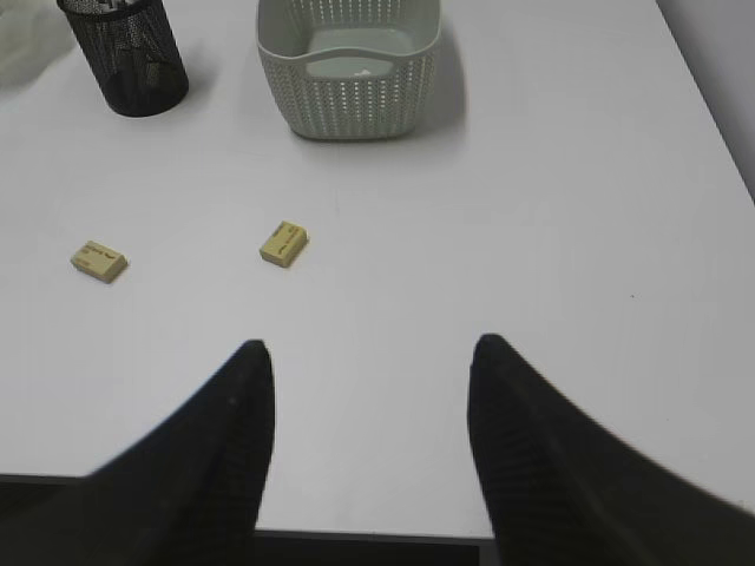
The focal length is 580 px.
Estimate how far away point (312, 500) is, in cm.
31.3
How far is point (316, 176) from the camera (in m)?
0.468
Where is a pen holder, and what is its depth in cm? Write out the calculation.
Position in the image: (124, 35)
Edges: (91, 65), (169, 26)
Size in the image = √((169 - 91)² + (65 - 26)²) = 87 px
Actual size ≈ 7.3 cm
Depth = focal length × actual size / size in the image = 580 × 7.3 / 87 = 48.7 cm
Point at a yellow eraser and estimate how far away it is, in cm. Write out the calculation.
Position in the image: (100, 262)
Edges: (79, 251), (120, 272)
Size in the image = √((120 - 79)² + (272 - 251)²) = 46 px
Actual size ≈ 3.3 cm
Depth = focal length × actual size / size in the image = 580 × 3.3 / 46 = 41.6 cm
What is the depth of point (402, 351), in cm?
36.6
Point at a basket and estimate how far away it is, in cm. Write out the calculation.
Position in the image: (328, 85)
Edges: (264, 69), (434, 69)
Size in the image = 434 - 264 = 170 px
Actual size ≈ 13.0 cm
Depth = focal length × actual size / size in the image = 580 × 13.0 / 170 = 44.4 cm
